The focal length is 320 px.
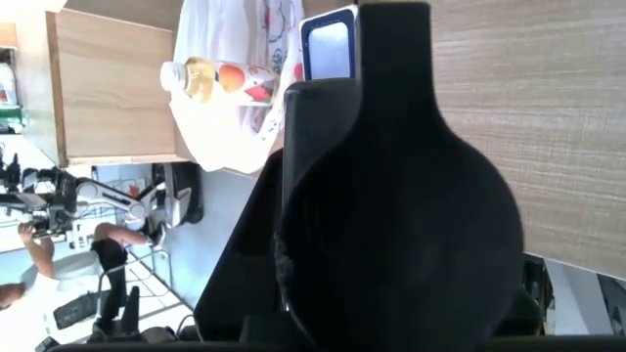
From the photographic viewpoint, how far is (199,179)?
7.854 feet

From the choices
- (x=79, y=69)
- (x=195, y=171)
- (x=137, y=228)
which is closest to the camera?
(x=79, y=69)

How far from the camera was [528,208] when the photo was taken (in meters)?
0.30

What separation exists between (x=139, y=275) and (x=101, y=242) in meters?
0.64

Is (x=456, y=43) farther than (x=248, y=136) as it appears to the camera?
No

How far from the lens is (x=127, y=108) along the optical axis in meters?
0.80

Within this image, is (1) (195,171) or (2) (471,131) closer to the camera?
(2) (471,131)

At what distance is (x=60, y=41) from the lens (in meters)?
0.69

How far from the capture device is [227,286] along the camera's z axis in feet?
0.25

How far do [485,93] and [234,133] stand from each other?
0.44 metres

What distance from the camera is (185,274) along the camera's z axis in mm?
2746

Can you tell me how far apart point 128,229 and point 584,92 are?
3297 millimetres

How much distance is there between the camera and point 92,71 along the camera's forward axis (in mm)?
740

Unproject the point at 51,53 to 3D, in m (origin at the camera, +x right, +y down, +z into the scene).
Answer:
(-0.577, -0.266, 0.686)

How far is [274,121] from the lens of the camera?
1.637 feet

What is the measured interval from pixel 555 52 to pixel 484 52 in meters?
0.06

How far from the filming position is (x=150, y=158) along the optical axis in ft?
2.83

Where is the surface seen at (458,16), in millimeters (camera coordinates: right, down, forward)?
(152, -168, 334)

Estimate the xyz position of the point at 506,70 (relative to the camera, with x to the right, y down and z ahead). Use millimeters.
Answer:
(185, -100, 306)

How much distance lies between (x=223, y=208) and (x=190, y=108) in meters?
1.78

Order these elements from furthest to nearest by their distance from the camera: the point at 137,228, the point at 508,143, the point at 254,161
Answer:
the point at 137,228 → the point at 254,161 → the point at 508,143

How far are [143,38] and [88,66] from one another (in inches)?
5.81

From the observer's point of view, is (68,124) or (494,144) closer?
(494,144)
